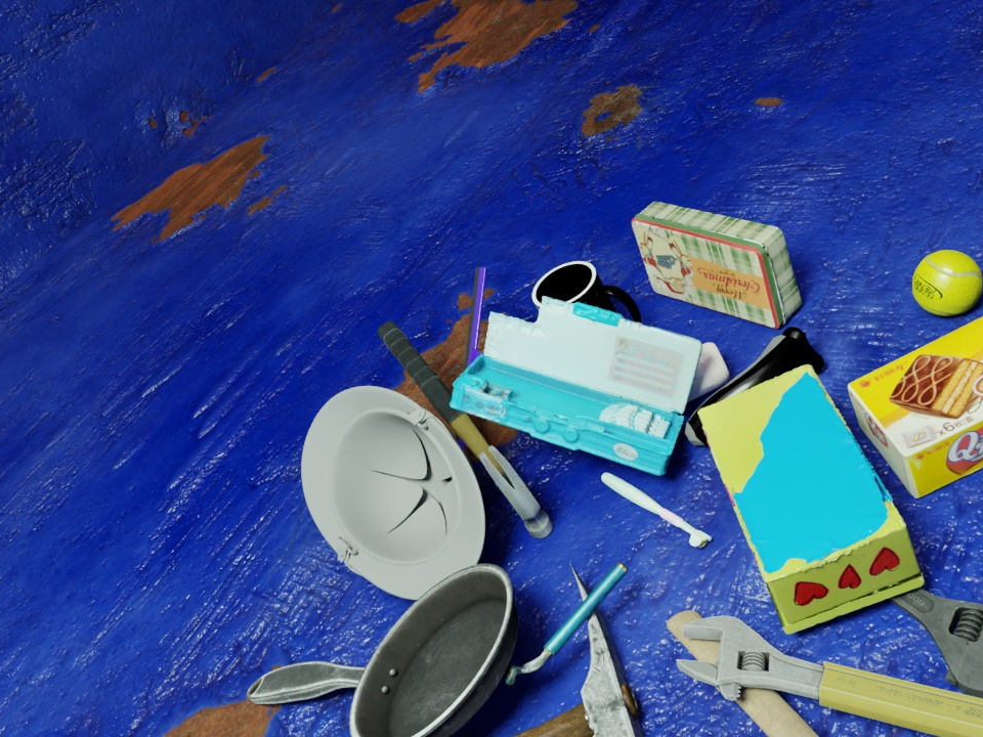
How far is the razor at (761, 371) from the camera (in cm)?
95.2
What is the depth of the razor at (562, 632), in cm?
80.8
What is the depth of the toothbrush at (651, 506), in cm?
91.8
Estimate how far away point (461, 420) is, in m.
1.006
